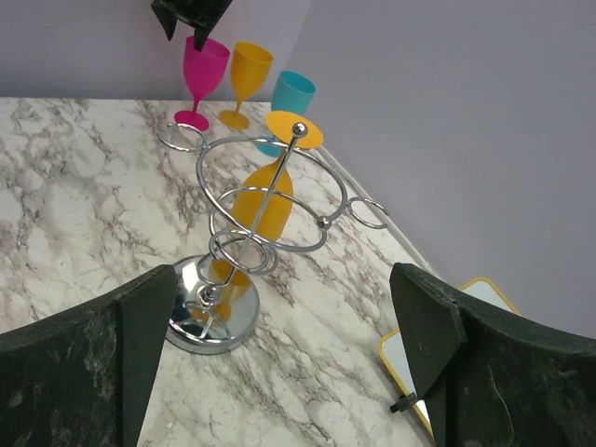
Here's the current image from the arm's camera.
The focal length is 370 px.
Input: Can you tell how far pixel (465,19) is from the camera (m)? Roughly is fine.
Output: 0.64 m
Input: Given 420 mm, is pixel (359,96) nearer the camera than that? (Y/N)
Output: N
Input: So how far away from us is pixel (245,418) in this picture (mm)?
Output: 429 mm
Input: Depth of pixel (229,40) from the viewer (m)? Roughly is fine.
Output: 0.84 m
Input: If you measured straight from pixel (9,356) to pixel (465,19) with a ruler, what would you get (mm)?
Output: 775 mm
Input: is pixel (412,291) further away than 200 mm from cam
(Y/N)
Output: N
